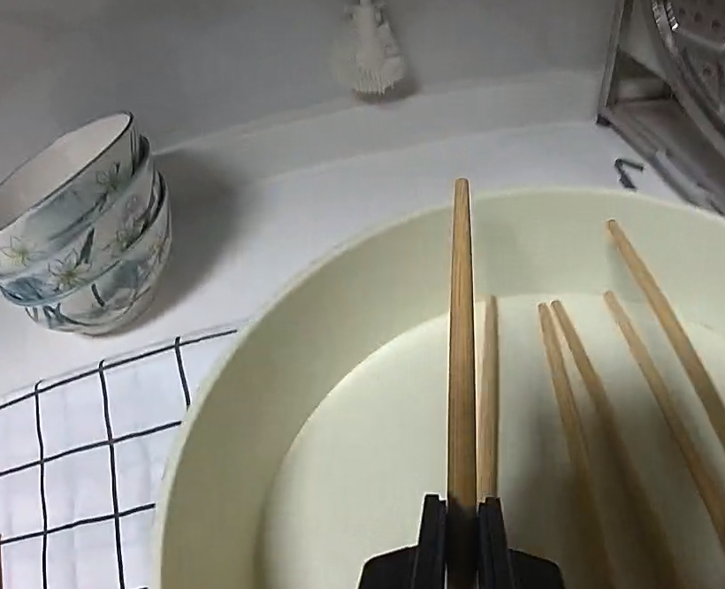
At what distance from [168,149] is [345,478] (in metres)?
0.27

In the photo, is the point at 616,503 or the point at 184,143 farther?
the point at 184,143

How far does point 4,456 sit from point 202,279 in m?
0.16

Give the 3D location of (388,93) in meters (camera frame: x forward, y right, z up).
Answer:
(0.372, 0.014, 0.145)

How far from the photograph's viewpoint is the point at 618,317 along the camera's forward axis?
0.768 ft

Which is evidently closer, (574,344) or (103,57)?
(574,344)

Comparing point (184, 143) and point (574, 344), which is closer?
point (574, 344)

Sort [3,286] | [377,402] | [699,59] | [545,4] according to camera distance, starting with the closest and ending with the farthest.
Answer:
1. [377,402]
2. [3,286]
3. [699,59]
4. [545,4]

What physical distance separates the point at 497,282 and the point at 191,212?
23.7 cm

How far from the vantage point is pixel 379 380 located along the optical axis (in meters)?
0.23

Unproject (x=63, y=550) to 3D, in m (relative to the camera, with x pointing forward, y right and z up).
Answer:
(0.215, -0.153, -0.115)

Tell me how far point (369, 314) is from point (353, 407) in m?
0.04

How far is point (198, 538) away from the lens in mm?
152

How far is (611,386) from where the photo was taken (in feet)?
0.69

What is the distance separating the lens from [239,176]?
0.39m

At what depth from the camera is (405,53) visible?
14.03 inches

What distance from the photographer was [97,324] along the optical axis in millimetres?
282

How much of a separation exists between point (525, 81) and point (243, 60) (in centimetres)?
20.8

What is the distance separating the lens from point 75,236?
0.777 feet

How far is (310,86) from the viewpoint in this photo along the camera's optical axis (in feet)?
1.19

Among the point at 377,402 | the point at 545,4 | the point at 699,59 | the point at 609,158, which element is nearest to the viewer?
the point at 377,402

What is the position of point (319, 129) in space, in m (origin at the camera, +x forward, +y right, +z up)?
(0.378, -0.033, 0.118)

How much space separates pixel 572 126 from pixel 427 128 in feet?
0.40
